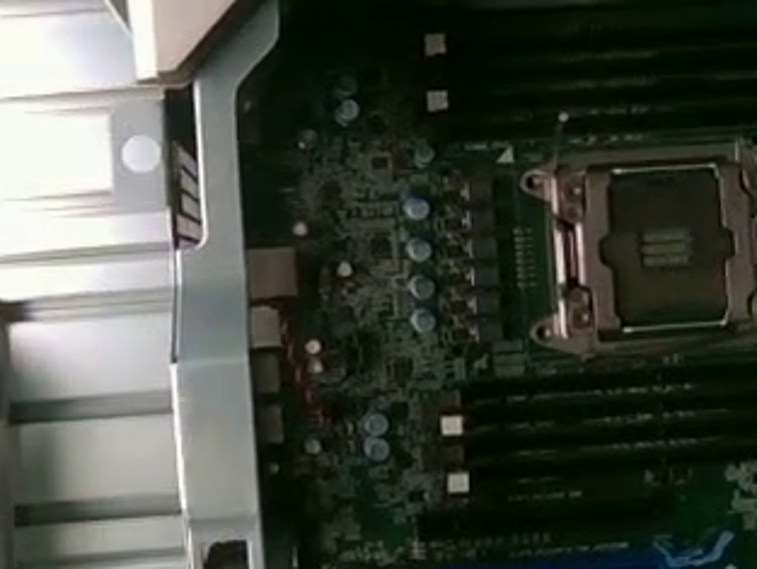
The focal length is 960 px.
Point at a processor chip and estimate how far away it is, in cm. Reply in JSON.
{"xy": [661, 231], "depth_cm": 35.1}
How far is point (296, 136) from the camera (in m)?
0.35
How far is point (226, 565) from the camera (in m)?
0.20
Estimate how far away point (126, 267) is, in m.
0.37
